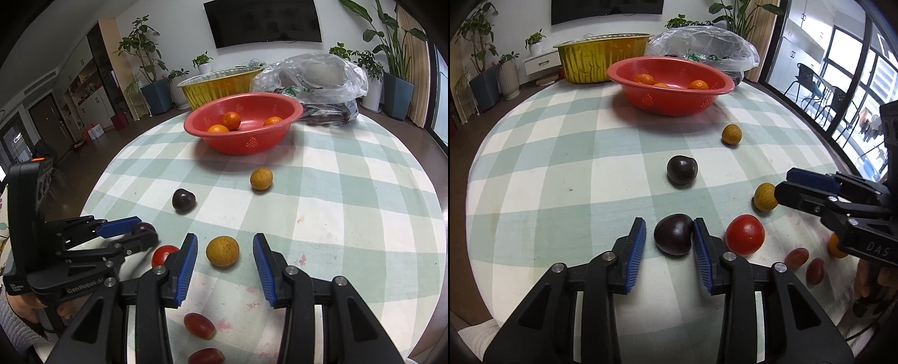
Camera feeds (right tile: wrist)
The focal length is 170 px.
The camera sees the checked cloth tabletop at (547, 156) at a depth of 16.5 cm.
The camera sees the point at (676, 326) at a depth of 8.5 cm.
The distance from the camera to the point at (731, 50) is 34.3 cm.
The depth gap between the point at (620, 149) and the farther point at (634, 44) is 8.2 cm.
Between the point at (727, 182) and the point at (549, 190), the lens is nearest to the point at (549, 190).
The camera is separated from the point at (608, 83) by 30.7 cm.
